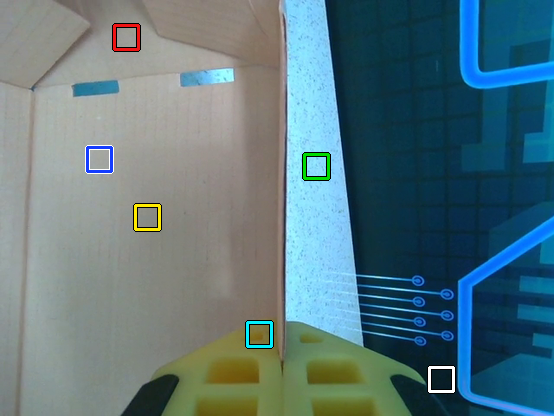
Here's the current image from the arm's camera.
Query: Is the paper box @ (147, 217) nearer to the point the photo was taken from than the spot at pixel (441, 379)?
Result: yes
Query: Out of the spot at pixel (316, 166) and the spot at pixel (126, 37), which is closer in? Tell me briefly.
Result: It looks like the spot at pixel (126, 37) is nearer.
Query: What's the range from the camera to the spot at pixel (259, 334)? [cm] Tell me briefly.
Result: 8.1 cm or so.
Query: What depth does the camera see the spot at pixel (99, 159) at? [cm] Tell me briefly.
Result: I'd estimate 12.2 cm.
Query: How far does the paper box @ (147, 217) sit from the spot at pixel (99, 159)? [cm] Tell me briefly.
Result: Around 2.8 cm, point to point.
